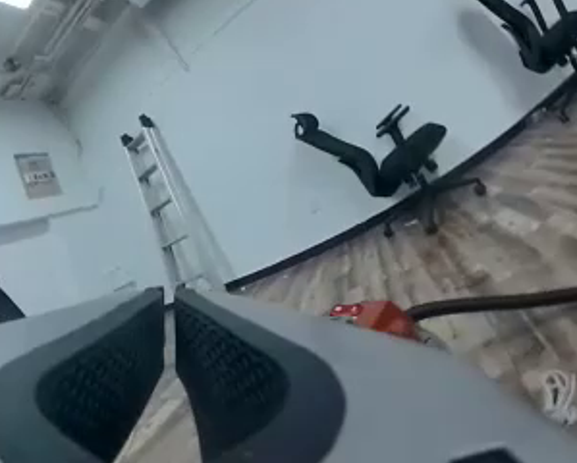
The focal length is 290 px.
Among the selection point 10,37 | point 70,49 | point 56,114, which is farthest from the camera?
point 56,114

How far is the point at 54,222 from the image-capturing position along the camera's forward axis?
250.4 centimetres

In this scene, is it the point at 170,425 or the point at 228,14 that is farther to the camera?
the point at 228,14

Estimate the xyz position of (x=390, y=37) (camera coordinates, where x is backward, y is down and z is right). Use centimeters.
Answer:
(-217.2, -147.2, 94.8)

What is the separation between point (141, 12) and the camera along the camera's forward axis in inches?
89.67

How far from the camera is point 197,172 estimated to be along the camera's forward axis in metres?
2.759

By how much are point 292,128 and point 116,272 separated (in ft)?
8.546

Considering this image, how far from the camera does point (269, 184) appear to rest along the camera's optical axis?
105.13 inches

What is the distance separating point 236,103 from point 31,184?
7.811ft

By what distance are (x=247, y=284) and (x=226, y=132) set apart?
4.897ft

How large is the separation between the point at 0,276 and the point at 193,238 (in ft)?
6.178

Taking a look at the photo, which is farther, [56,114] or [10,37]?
[56,114]

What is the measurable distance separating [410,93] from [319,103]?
0.734m

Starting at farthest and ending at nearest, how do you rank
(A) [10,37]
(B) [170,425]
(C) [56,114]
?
(C) [56,114] → (A) [10,37] → (B) [170,425]

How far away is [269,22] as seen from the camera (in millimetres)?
2249

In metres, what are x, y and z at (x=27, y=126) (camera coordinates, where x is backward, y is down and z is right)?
(-2.311, -1.141, -2.973)

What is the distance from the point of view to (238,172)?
2691mm

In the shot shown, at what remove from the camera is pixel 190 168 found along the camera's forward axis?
2768mm

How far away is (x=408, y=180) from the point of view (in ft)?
7.035

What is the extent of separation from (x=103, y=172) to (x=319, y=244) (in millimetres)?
2578

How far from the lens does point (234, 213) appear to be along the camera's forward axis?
281.0 cm

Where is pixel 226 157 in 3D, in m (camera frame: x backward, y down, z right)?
(-2.663, -0.688, -0.551)
